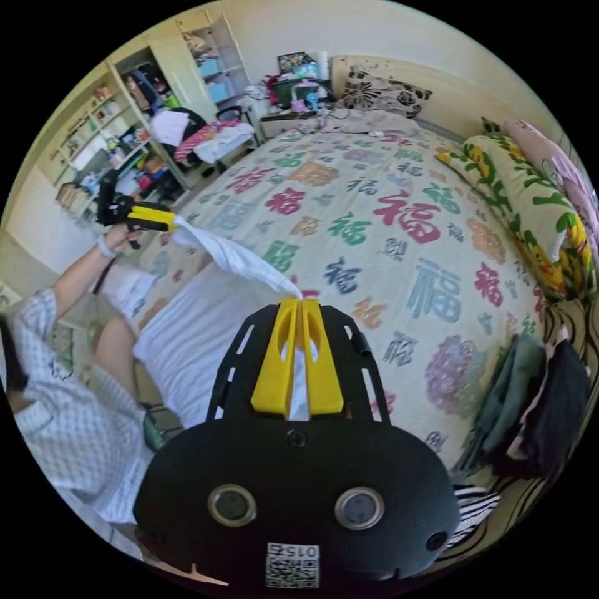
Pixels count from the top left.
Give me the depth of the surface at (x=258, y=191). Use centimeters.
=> It's 50.0 cm away.
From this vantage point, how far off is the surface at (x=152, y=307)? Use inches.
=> Roughly 16.4 in.
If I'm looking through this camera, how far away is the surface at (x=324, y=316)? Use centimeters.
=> Maybe 10.1 cm.
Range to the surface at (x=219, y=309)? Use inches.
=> About 14.4 in.
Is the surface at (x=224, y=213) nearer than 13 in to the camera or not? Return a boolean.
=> false
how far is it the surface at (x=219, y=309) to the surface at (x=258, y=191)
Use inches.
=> It's about 15.9 in.
